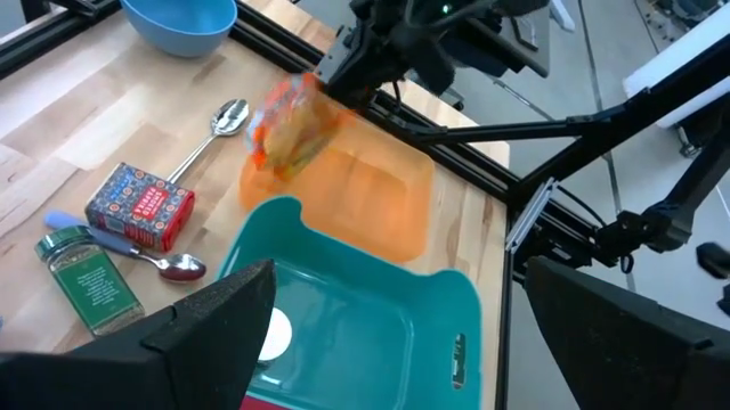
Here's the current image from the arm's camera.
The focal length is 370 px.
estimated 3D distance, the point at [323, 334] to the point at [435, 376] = 0.139 m.
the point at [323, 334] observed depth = 0.442 m.
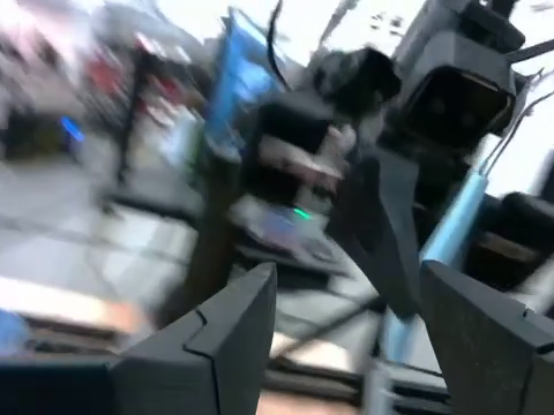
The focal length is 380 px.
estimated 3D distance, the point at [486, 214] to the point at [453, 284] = 0.126 m.
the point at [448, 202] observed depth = 0.192 m.
